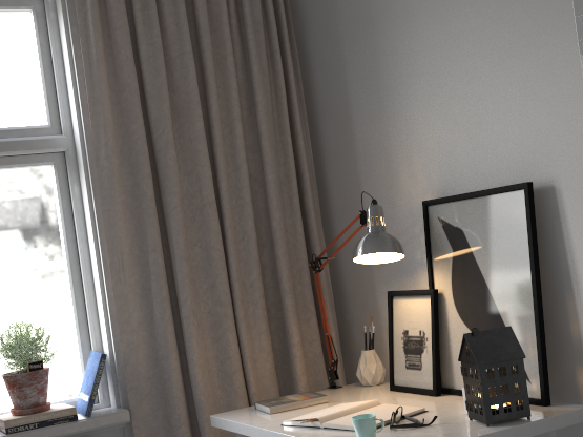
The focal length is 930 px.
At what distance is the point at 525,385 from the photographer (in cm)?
239

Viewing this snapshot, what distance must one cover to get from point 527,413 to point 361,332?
3.81 feet

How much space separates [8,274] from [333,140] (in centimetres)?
128

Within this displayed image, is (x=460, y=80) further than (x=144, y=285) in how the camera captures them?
No

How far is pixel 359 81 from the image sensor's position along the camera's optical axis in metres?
3.33

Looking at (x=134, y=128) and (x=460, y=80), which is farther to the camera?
(x=134, y=128)

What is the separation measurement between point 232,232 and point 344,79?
69cm

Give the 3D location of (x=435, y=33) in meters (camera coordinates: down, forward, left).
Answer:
(-0.58, 2.93, -0.45)

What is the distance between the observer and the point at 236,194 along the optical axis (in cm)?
344

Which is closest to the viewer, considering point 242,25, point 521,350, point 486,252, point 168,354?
point 521,350

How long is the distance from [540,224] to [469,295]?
34 cm

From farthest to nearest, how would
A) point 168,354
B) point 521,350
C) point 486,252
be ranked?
point 168,354 → point 486,252 → point 521,350

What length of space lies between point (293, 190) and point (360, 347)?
2.11 feet

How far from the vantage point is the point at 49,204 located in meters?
3.34

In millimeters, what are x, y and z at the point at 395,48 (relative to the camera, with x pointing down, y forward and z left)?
(-564, 3124, -346)

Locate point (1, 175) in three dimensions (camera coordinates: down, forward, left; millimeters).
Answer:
(-148, 3269, 1015)

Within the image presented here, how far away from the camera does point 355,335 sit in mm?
3538

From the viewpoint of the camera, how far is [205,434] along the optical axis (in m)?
3.21

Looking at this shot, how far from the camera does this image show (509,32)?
2.64 metres

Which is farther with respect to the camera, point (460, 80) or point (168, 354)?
point (168, 354)

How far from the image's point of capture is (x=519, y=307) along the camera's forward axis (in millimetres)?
2612

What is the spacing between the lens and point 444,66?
2904 millimetres

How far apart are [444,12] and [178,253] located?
47.4 inches
